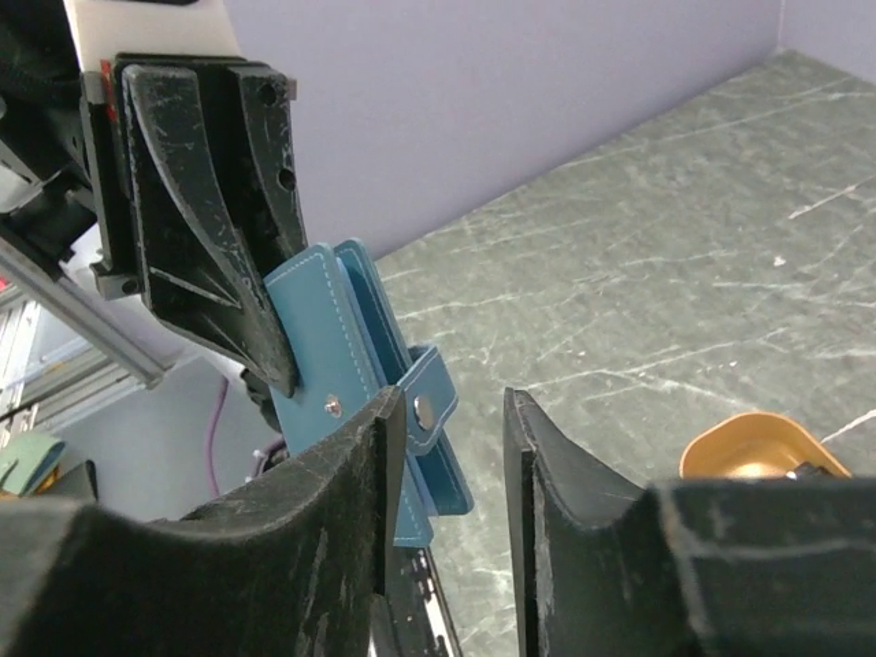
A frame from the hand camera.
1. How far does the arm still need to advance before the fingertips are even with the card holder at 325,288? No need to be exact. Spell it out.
Fifty-three millimetres.
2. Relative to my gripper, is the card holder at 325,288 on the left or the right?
Left.
